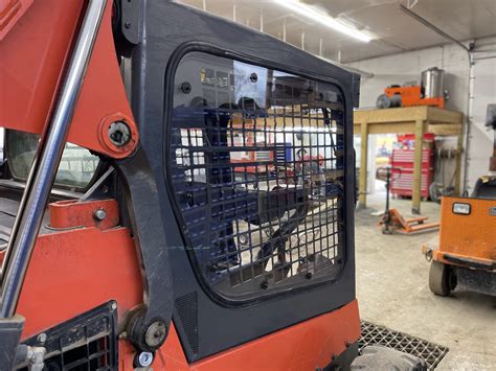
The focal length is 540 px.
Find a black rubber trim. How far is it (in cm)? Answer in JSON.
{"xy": [168, 166], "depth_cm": 162.7}
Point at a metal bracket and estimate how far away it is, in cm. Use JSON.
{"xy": [150, 255], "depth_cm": 158.0}
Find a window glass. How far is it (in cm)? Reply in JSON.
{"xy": [256, 176], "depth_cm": 178.0}
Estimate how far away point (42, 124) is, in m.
1.489
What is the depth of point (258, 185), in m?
1.788
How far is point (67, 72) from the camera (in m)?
1.474
